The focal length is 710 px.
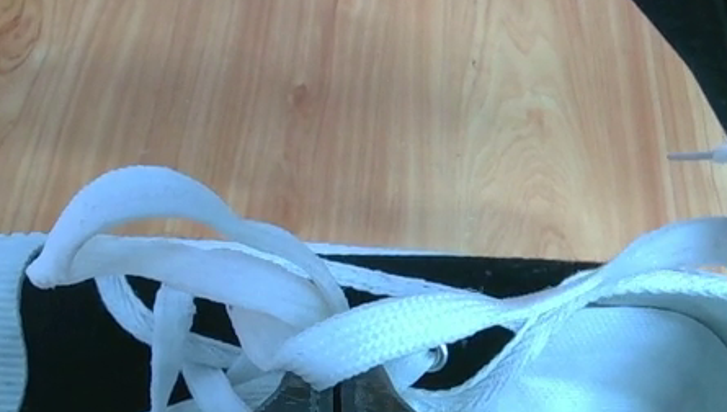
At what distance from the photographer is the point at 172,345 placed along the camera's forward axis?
147 mm

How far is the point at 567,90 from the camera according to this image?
0.285m

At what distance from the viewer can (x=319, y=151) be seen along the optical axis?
24.7cm

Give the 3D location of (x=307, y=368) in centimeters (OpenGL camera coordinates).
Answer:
(-0.9, -2.6, -11.1)

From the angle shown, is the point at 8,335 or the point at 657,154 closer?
the point at 8,335

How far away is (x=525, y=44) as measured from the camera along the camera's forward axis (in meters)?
0.291

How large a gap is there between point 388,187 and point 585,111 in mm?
91

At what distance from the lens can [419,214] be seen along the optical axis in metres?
0.244

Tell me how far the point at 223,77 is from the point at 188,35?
0.069ft

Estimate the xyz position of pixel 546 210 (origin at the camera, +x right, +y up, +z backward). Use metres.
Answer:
(0.066, -0.002, -0.257)

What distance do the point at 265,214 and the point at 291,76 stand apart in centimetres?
5.7

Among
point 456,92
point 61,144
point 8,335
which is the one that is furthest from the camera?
point 456,92

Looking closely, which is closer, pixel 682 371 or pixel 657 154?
pixel 682 371

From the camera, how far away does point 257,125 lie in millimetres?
246

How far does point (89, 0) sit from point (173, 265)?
0.166 m

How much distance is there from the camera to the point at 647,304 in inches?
6.98

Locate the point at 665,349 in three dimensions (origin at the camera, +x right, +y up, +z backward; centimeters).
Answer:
(7.6, -3.6, -17.8)

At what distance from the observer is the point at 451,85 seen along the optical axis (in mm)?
273

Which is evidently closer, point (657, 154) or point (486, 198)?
point (486, 198)

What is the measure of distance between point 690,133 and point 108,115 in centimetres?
22.2

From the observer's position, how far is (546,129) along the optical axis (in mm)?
273

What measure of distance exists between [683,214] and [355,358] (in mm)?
200

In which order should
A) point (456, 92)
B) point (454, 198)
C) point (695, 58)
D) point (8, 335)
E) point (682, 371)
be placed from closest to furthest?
point (695, 58), point (8, 335), point (682, 371), point (454, 198), point (456, 92)
